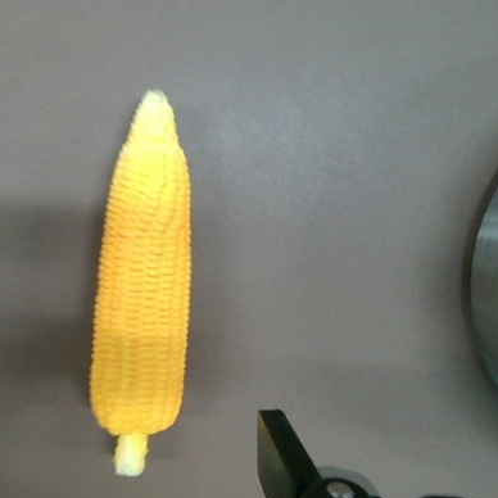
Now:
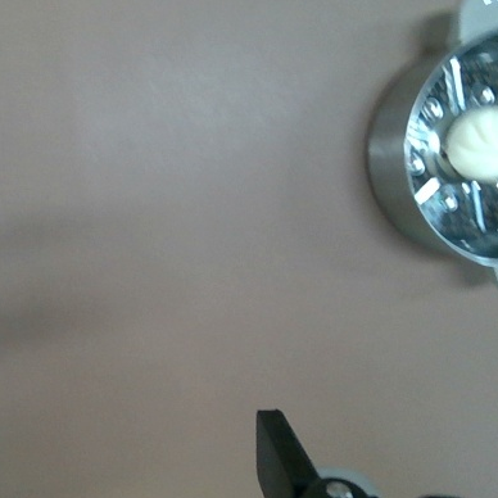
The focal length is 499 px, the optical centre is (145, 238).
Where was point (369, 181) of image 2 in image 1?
[458, 288]
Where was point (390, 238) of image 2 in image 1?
[470, 410]
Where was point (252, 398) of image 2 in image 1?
out of view
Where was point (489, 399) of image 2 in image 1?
out of view
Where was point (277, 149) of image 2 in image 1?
[295, 173]
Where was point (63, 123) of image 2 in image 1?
out of view
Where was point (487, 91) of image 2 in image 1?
out of view
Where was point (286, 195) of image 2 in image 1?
[288, 269]
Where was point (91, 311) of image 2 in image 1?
out of view
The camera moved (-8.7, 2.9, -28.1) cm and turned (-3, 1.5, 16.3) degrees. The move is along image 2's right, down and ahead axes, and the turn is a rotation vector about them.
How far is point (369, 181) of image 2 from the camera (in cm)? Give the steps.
Match in image 1: (458, 288)
Lens distortion: small
Without the rotation = (458, 288) rotated by (3, -1.5, -16.3) degrees = (438, 175)
Shift in x = 438 - 369 = 69 px
Pixels from centre = 438 - 145 = 293 px
Depth = (focal length · move right - pixels from centre · move ahead) / shift = (499 · (-8.7) - 293 · (-28.1)) / 69 = (-4341.3 - (-8233.3)) / 69 = 3892 / 69 = 56.4 cm
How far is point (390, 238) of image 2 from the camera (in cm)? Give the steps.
Match in image 1: (470, 410)
Lens distortion: small
Without the rotation = (470, 410) rotated by (3, -1.5, -16.3) degrees = (479, 286)
Shift in x = 479 - 390 = 89 px
Pixels from centre = 479 - 145 = 334 px
Depth = (focal length · move right - pixels from centre · move ahead) / shift = (499 · (-8.7) - 334 · (-28.1)) / 89 = (-4341.3 - (-9385.4)) / 89 = 5044.1 / 89 = 56.7 cm
